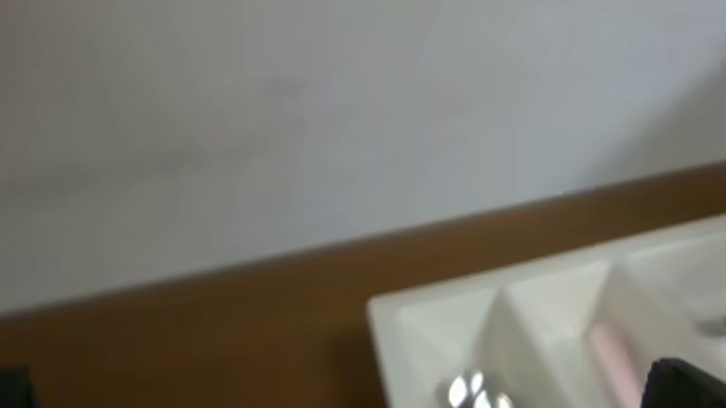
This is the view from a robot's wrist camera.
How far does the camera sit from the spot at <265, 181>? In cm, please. Estimated at 63.9 centimetres.
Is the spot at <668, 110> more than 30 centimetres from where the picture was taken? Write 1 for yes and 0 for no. 1
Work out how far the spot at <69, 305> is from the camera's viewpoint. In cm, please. The camera is 66.0 centimetres from the spot at <69, 305>.
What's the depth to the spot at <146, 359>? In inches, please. 21.2 inches from the camera.
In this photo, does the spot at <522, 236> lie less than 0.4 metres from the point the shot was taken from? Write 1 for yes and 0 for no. 0
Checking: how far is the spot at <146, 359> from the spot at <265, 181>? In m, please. It comes to 0.202 metres.
